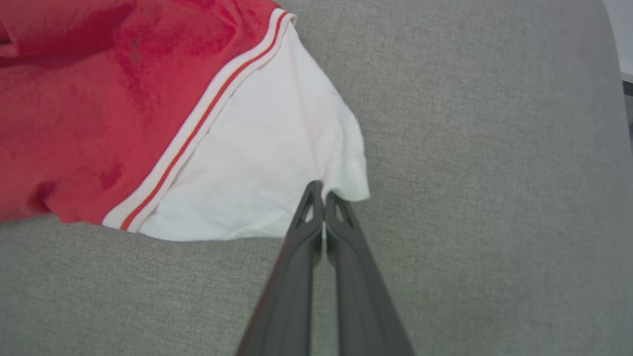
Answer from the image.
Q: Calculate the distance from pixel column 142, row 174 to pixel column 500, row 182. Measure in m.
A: 0.226
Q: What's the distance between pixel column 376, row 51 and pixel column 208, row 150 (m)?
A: 0.133
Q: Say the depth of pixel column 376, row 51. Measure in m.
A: 0.184
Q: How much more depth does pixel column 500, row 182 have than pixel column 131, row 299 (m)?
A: 0.023
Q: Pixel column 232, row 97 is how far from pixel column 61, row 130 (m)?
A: 0.101
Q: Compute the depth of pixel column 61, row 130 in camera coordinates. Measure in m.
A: 0.148
